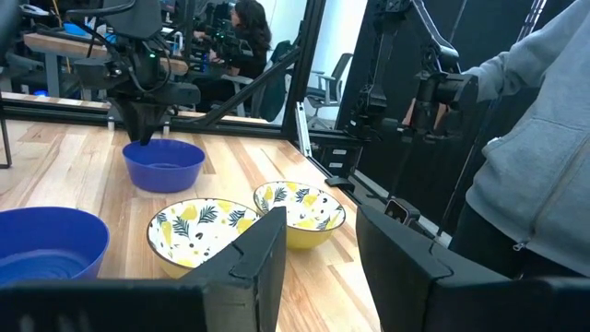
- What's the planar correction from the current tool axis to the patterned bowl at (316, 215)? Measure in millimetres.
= right by 17 and down by 155
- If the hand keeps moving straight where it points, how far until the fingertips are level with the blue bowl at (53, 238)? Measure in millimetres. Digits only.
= 150
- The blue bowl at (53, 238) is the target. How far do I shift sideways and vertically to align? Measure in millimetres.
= left by 248 and down by 106
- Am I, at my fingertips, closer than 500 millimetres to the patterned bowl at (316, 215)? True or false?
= True
